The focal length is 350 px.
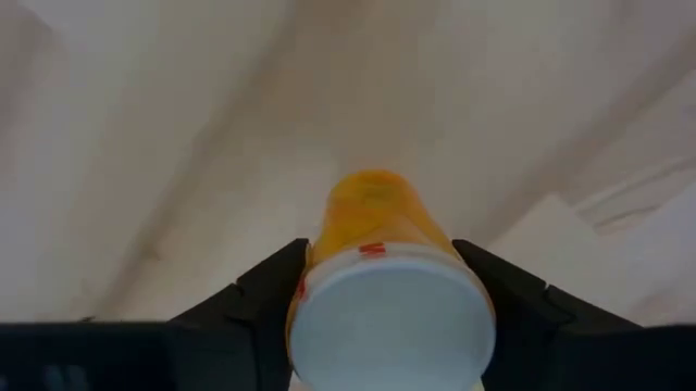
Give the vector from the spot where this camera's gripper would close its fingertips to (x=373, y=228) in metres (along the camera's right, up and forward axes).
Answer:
(-0.005, 0.013, -0.030)

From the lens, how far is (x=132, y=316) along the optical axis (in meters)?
0.201

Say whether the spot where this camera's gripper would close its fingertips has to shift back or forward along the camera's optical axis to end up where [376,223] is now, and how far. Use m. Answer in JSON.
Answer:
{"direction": "back", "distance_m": 0.027}

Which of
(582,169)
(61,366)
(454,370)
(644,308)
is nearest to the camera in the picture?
(61,366)

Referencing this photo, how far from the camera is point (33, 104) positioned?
146 millimetres

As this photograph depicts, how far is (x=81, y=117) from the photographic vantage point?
0.149 metres

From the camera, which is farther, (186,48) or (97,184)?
(97,184)

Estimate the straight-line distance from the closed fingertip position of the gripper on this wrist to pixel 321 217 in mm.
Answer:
66

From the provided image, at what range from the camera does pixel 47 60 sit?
0.455 feet

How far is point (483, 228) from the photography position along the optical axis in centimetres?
17.3

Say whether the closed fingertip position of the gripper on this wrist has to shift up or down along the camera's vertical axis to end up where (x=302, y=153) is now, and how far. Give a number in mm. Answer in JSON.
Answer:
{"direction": "up", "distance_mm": 39}

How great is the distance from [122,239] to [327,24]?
0.145 m

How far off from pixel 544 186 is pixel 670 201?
63 millimetres

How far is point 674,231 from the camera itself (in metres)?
0.173

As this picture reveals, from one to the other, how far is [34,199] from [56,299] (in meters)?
0.064

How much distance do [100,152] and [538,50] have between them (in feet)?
0.624

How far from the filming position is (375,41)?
0.135 m

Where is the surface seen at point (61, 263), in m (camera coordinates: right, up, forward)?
(-0.153, -0.034, 0.184)

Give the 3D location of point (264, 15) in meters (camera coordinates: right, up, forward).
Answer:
(-0.032, 0.069, 0.131)

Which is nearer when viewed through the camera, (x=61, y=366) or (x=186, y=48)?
(x=61, y=366)

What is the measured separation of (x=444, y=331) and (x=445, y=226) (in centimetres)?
10.8

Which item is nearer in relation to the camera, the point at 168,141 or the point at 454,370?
the point at 454,370

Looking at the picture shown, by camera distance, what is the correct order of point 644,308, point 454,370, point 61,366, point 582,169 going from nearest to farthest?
point 61,366 → point 454,370 → point 582,169 → point 644,308

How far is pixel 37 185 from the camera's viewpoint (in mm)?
163

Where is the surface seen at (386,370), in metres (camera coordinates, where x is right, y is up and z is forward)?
(0.007, -0.035, 0.072)

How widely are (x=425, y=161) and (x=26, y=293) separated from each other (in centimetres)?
22.7

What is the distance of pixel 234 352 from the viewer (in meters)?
0.056
